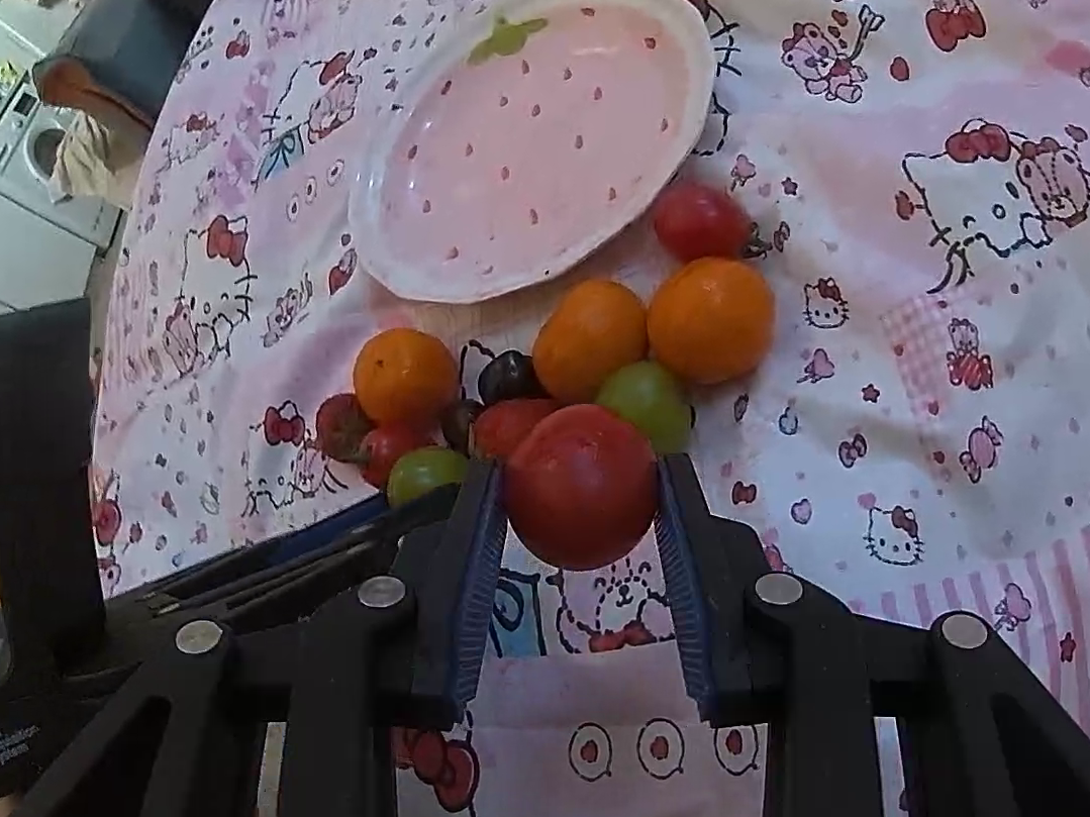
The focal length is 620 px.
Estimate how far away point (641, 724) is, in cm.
14.9
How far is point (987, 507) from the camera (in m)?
0.137
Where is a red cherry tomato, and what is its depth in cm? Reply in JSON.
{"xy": [580, 485], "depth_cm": 10.9}
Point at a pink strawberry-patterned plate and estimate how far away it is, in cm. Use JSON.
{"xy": [540, 129], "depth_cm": 30.8}
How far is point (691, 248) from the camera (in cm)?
21.3
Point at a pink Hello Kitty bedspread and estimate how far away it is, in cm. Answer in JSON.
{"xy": [1062, 29], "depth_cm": 16.7}
